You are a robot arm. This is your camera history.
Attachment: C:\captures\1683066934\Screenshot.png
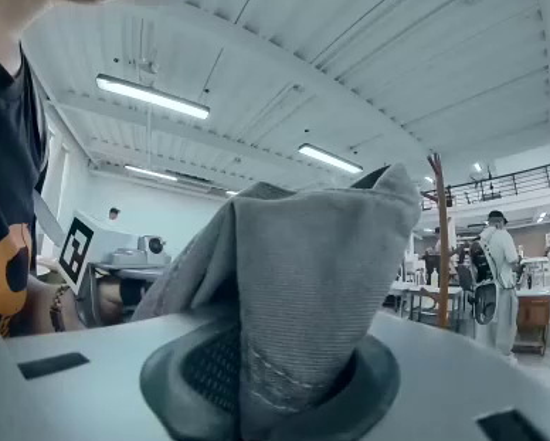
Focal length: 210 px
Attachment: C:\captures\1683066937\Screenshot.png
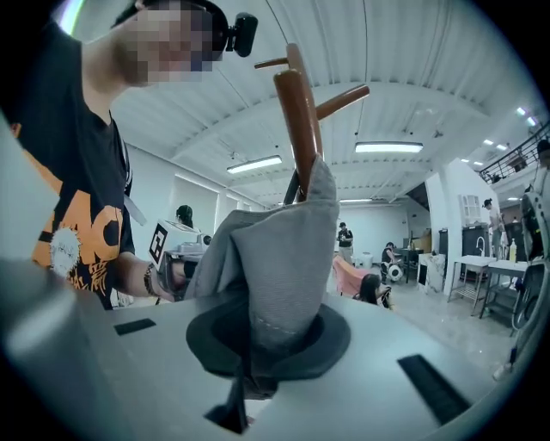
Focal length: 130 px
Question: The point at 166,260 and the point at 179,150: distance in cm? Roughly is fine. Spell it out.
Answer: two hundred eighty-nine centimetres

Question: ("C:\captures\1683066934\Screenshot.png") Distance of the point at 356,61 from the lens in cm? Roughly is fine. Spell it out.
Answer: one hundred forty-eight centimetres

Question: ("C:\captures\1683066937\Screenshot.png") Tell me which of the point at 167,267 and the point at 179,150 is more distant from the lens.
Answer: the point at 179,150

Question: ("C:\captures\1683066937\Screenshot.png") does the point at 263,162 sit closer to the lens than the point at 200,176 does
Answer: yes

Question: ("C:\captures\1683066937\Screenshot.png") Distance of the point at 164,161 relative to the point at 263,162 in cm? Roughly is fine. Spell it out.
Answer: two hundred twenty-eight centimetres

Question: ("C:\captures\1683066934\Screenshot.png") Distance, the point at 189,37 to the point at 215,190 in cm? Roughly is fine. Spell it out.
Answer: three hundred sixty-two centimetres

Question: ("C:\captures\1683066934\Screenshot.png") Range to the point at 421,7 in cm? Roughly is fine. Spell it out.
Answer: eighty-four centimetres

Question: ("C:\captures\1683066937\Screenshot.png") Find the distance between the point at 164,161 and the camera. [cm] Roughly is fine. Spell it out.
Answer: two hundred twenty-six centimetres

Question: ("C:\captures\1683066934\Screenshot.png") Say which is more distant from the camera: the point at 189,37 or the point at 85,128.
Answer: the point at 85,128

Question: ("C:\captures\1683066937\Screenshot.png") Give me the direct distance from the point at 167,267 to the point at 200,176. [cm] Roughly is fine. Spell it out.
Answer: three hundred eighty-one centimetres

